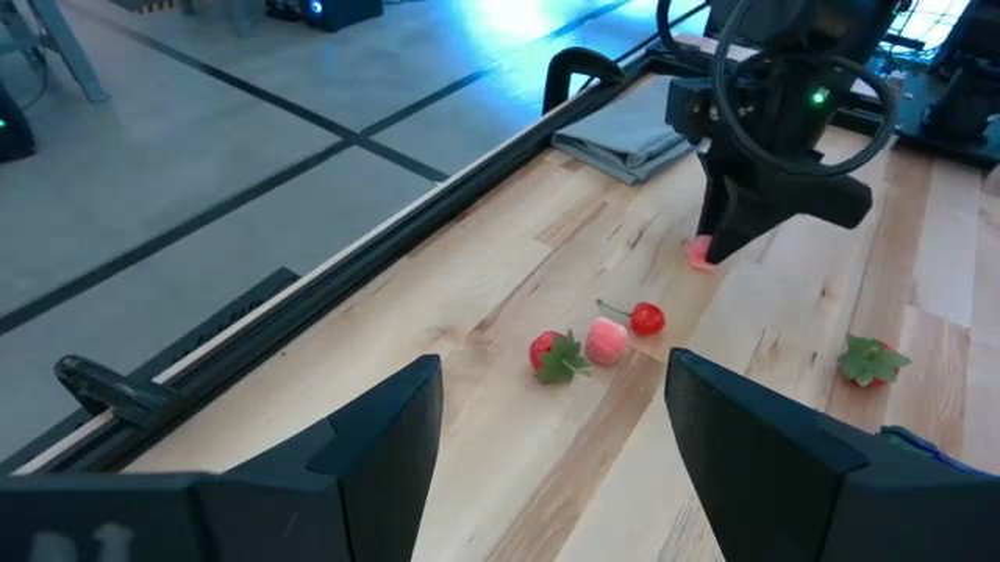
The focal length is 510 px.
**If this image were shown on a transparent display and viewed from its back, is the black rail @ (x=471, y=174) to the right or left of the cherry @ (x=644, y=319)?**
right

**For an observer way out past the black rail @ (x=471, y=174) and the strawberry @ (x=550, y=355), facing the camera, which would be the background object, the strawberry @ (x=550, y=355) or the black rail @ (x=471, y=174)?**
the strawberry

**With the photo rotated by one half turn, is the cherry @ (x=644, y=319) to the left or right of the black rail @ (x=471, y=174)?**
left

